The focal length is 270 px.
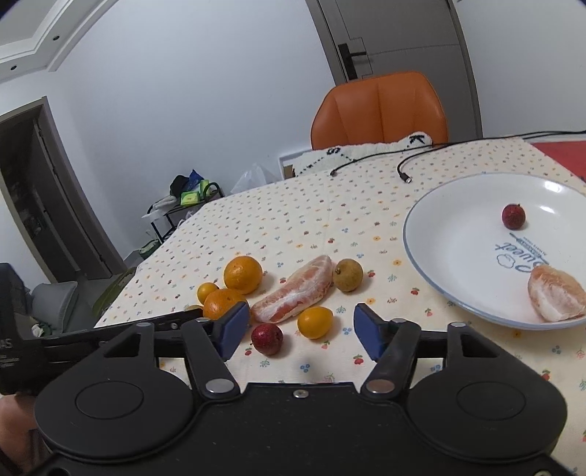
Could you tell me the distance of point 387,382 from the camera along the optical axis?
0.058 m

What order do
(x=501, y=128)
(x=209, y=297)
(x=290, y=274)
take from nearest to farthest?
(x=209, y=297) < (x=290, y=274) < (x=501, y=128)

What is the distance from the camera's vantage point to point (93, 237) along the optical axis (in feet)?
7.183

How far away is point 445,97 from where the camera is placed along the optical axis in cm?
133.6

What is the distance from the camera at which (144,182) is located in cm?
202.5

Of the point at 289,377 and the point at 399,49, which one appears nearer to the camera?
the point at 289,377

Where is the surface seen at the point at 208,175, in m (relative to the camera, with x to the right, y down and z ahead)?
(-0.689, -0.487, 1.913)

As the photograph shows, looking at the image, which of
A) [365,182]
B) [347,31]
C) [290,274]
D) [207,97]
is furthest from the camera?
[207,97]

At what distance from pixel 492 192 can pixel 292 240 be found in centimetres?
23.8

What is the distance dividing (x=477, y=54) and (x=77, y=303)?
8.880ft

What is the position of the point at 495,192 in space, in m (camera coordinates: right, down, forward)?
(0.204, -0.051, 0.231)

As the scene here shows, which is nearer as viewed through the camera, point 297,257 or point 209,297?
point 209,297

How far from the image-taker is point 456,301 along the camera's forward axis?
0.135 meters

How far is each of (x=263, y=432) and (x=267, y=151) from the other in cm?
183.2

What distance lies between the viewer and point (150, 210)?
1939mm

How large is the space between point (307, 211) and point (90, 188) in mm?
2716

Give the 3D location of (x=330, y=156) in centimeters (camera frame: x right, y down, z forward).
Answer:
(9.2, -26.7, 83.0)

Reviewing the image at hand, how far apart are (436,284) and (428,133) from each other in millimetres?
704

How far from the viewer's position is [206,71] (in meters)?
1.482

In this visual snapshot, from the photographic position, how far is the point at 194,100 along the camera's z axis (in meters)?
1.602

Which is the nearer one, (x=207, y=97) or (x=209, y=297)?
(x=209, y=297)

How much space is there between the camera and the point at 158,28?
4.251 ft

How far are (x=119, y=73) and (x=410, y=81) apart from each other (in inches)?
83.68
